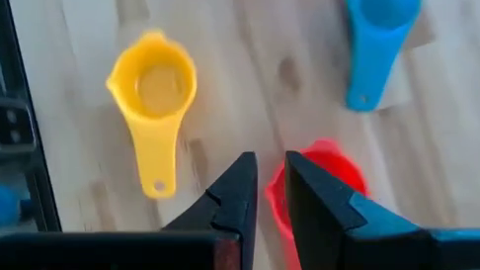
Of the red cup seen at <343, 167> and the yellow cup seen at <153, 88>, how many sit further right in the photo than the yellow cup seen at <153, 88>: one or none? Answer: one
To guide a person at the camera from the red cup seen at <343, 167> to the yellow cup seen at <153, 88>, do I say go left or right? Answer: left
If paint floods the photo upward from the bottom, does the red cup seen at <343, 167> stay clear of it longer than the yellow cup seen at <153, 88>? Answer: no
